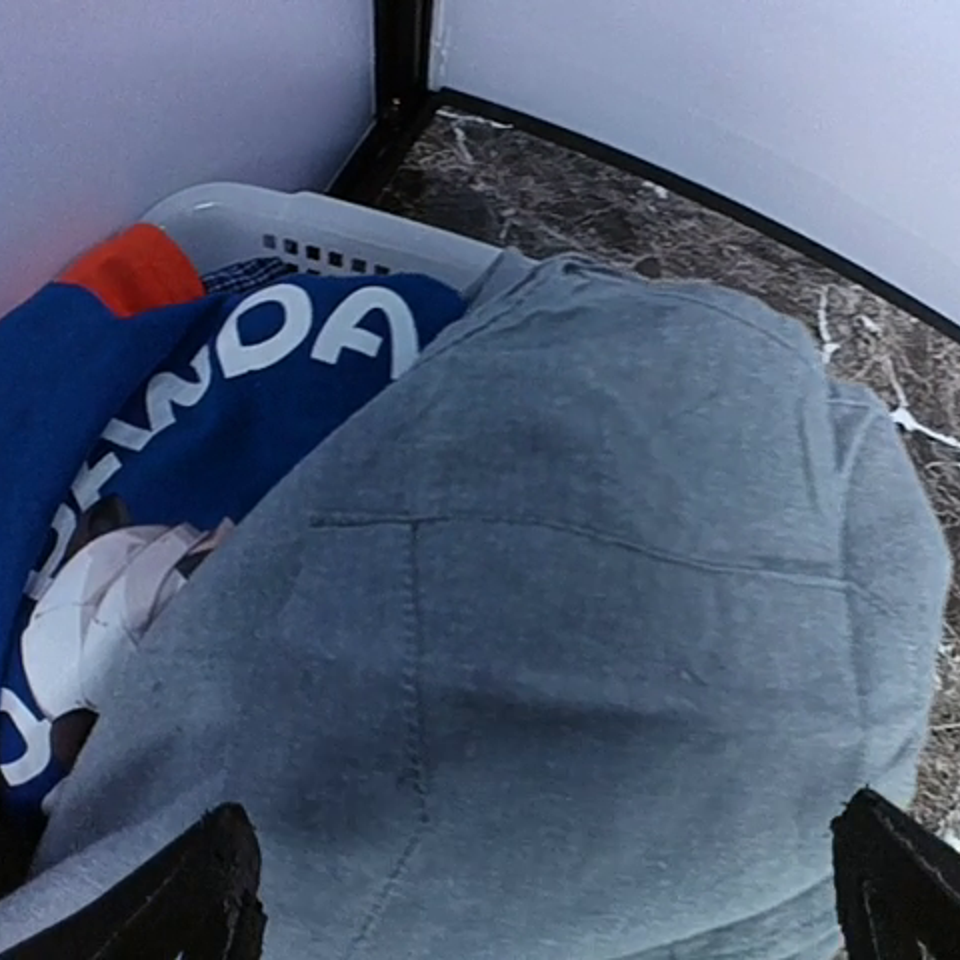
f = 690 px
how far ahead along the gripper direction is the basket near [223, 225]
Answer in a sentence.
The along-axis distance from the fingertips to the basket near [223, 225] works out to 20.8 centimeters.
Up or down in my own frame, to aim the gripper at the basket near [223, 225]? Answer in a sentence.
In the gripper frame, the vertical direction toward the basket near [223, 225] is up.
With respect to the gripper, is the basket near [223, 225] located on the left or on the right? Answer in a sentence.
The basket near [223, 225] lies to the gripper's left.
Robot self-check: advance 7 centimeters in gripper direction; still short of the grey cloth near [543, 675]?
no
